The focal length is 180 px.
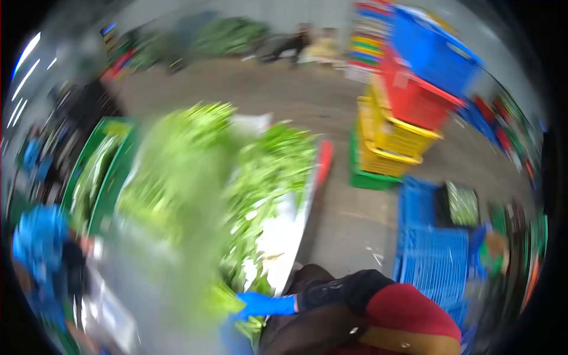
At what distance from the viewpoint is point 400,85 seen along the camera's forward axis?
0.63 meters

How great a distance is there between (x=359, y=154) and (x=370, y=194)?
41.7 cm

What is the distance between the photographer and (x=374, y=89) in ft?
2.95

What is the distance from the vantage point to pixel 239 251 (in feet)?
1.89

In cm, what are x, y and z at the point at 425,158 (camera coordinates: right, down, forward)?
(103.4, -10.5, 96.4)

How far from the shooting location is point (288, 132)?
0.83 metres

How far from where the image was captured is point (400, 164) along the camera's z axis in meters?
1.12

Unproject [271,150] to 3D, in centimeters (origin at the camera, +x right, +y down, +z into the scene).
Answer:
(-2.3, -9.3, 74.2)

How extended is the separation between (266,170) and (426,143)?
1.04 metres

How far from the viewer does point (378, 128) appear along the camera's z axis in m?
0.97

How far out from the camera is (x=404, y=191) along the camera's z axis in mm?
1238

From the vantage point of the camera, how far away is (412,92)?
1.987 feet

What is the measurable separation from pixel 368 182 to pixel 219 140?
126.4 cm

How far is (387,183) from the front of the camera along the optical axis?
132.0 cm

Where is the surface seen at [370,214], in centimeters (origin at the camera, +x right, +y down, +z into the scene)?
(78.0, 34.1, 136.2)

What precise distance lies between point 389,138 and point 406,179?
1.583 feet
